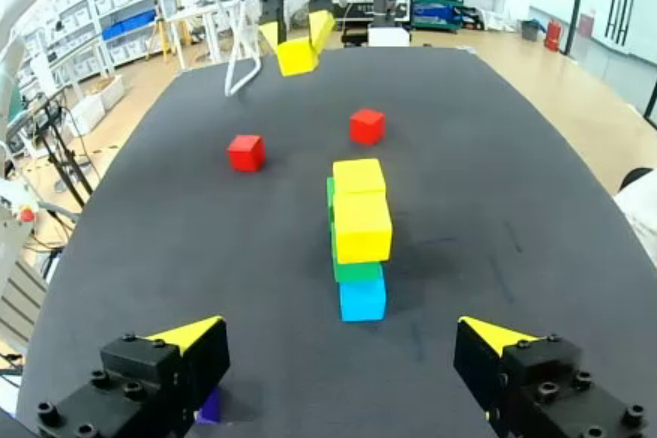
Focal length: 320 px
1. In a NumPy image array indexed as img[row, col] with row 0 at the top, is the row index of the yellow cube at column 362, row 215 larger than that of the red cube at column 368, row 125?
yes
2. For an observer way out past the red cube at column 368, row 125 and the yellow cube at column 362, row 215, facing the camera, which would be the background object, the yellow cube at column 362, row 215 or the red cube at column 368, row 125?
the yellow cube
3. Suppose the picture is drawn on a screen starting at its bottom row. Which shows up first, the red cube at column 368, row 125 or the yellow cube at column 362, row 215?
the yellow cube
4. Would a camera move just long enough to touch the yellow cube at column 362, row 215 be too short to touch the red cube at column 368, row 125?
yes
